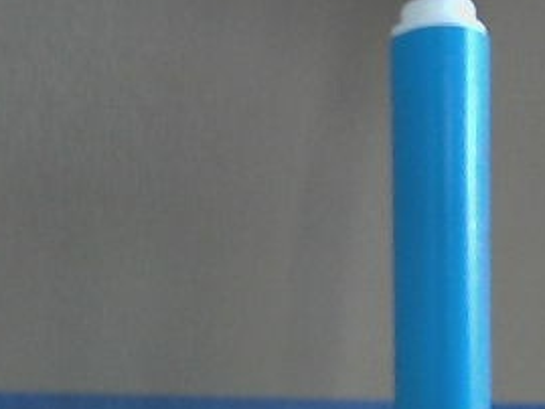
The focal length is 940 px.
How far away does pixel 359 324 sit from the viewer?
0.290 meters

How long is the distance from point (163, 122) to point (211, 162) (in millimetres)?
17

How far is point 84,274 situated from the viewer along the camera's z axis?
266 mm

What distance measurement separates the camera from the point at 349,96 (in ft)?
0.809

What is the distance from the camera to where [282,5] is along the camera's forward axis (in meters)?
0.232

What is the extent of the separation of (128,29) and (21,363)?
0.359 feet

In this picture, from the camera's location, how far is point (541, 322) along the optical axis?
0.300m

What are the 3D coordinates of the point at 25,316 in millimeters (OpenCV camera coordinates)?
(-70, 32, 272)

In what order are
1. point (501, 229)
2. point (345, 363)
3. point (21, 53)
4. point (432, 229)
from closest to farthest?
point (432, 229) < point (21, 53) < point (501, 229) < point (345, 363)

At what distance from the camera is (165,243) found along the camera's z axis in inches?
10.38

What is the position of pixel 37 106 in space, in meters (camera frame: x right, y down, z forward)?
(-0.057, -0.024, 0.238)

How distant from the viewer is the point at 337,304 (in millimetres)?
284

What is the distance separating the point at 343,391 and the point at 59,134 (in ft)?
0.415

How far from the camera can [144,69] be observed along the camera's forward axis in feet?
0.775

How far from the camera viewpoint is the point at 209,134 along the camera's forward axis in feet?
0.812

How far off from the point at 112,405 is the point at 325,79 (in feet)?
0.412

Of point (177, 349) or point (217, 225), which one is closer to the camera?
point (217, 225)

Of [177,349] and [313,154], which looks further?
[177,349]

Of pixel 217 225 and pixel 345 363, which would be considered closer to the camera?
pixel 217 225

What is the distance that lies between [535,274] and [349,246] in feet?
0.206

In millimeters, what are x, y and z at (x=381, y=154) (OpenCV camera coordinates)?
(30, -14, 257)

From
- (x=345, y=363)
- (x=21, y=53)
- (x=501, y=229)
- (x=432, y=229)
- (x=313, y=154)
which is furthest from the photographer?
(x=345, y=363)

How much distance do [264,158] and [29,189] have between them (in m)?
0.061
